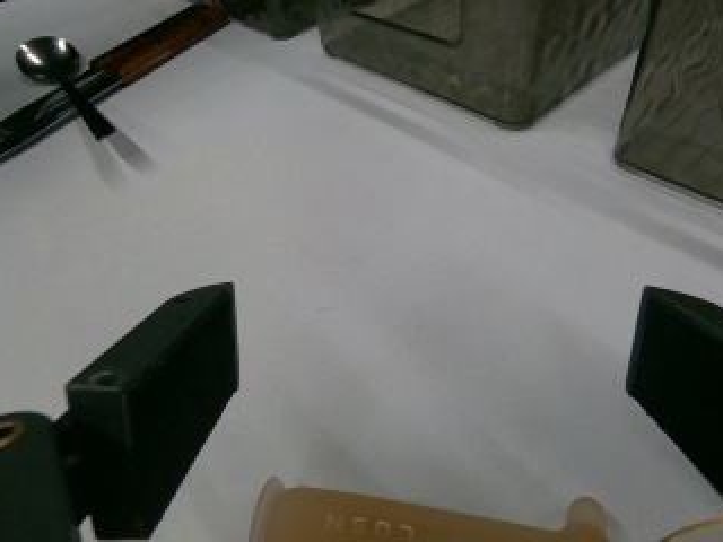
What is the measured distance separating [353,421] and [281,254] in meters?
0.08

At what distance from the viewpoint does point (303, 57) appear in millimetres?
305

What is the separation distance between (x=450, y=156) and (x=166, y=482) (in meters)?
0.18

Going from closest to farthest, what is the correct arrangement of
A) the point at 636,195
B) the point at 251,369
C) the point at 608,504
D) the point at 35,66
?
the point at 608,504, the point at 251,369, the point at 636,195, the point at 35,66

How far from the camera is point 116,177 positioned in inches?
9.58

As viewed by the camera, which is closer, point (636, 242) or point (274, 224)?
point (636, 242)

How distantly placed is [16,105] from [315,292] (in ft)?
0.86

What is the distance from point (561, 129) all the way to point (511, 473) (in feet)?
0.53

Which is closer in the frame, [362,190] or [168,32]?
[362,190]

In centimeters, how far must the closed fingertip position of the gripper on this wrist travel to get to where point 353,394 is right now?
4.9

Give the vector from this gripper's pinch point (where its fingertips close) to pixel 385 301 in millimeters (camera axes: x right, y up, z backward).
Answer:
(-6, -4, -57)

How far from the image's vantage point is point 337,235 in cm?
19.4

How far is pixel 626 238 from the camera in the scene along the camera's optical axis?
0.17 meters

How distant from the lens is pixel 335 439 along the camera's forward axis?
0.14 m

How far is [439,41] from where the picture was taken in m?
0.23

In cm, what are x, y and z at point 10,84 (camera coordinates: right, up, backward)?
(-23.2, 12.4, -33.4)

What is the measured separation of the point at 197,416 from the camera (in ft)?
0.25

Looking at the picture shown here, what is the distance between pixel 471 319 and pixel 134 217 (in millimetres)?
154

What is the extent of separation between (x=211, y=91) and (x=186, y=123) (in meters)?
0.03

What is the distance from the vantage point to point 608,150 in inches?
8.13

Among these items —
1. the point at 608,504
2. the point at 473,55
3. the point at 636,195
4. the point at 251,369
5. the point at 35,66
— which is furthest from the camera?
the point at 35,66

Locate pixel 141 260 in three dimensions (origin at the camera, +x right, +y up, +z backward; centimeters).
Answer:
(-8.8, 0.4, -20.0)

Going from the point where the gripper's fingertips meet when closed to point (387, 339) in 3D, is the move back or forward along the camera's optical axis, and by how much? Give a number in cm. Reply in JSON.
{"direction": "forward", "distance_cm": 4.6}

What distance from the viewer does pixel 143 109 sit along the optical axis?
0.942 ft

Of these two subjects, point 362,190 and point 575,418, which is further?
point 362,190

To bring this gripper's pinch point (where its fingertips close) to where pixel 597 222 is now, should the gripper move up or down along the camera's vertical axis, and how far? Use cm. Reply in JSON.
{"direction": "up", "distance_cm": 2.5}

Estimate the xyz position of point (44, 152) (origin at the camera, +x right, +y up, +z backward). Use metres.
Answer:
(-0.169, 0.063, -0.269)
